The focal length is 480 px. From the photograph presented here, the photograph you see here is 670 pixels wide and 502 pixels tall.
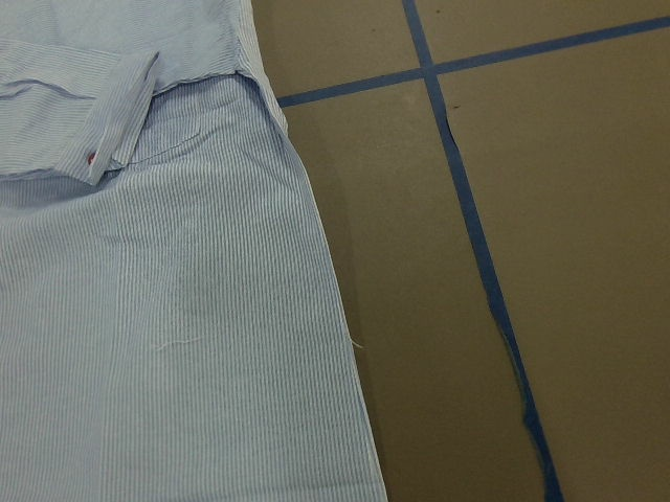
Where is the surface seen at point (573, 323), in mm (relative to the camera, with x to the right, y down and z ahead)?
(142, 45, 291)

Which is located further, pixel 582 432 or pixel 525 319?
pixel 525 319

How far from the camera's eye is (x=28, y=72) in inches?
16.35

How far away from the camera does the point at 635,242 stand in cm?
30.4

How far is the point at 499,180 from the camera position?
330 millimetres

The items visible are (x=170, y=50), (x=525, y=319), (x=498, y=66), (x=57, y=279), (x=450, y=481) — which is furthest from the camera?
(x=170, y=50)

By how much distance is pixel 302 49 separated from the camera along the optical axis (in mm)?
392

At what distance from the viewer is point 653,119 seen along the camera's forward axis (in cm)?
33.4

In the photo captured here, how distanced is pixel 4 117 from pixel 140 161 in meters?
0.135

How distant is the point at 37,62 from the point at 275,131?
238 mm

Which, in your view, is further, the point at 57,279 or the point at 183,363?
the point at 57,279

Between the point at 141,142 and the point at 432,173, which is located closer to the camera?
the point at 432,173

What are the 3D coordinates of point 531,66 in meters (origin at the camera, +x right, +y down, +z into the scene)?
(0.146, -0.137, 0.361)

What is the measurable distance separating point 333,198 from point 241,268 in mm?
80

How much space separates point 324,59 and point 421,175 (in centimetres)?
13.1

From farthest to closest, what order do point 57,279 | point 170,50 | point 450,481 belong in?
1. point 170,50
2. point 57,279
3. point 450,481

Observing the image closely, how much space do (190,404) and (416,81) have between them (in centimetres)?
27.9

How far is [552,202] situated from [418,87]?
0.427ft

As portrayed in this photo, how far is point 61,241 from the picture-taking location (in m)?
0.345

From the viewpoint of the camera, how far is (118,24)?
0.425 m

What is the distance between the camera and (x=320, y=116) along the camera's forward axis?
1.201ft

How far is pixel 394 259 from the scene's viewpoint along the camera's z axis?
31.8cm

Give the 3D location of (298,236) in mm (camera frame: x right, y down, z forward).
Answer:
(-25, -9, 327)
